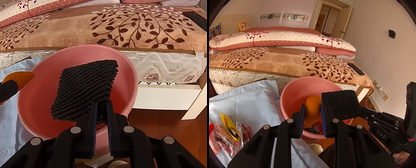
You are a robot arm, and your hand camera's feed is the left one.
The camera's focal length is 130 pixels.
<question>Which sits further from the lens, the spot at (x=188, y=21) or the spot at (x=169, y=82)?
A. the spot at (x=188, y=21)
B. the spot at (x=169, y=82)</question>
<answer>B. the spot at (x=169, y=82)</answer>
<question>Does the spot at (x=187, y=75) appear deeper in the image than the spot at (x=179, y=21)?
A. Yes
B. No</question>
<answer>A. Yes</answer>
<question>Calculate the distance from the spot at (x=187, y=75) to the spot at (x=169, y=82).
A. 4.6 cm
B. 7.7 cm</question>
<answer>B. 7.7 cm</answer>
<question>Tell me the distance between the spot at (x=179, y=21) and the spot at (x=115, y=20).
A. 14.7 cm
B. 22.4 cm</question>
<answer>B. 22.4 cm</answer>
